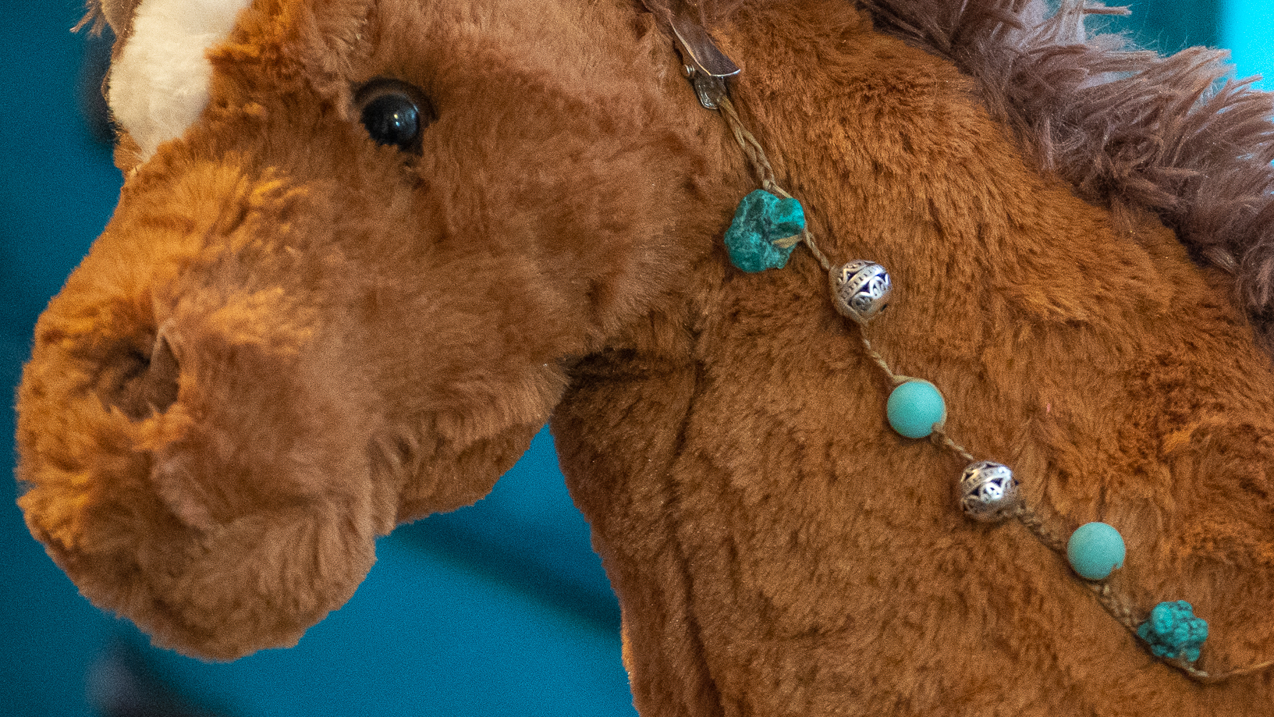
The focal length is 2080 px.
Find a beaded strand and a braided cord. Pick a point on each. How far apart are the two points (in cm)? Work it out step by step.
Beaded strand: pixel (924, 414), depth ≈ 46.3 cm
Braided cord: pixel (1017, 509), depth ≈ 46.6 cm
Difference across the image ≈ 3.0 cm
Depth difference = 46.6 - 46.3 = 0.3 cm
Total distance = sqrt(difference across the image^2 + depth difference^2) = sqrt(3.0^2 + 0.3^2) = 3.0 cm
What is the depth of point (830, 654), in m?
0.469
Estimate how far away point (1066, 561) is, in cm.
46.6
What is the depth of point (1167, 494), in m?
0.467
